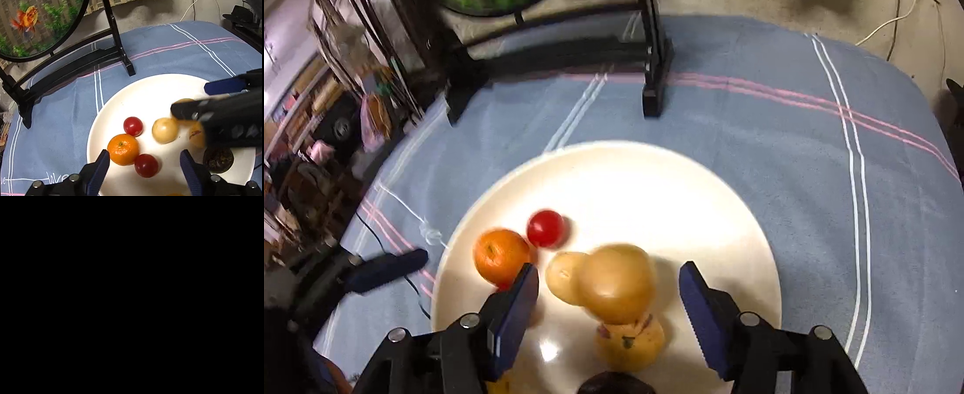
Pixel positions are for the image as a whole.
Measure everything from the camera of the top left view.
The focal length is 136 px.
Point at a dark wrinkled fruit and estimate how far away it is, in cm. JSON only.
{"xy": [218, 160], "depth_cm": 15.1}
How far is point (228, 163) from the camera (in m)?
0.15
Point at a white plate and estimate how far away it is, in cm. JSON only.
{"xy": [155, 95], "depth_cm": 24.9}
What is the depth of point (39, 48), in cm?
22.7
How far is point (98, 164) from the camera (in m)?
0.09
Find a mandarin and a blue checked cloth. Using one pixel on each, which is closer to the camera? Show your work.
Mandarin: at (122, 149), depth ≈ 17.0 cm
Blue checked cloth: at (60, 120), depth ≈ 26.9 cm
Comparison: 17.0 < 26.9
Closer to the camera: mandarin
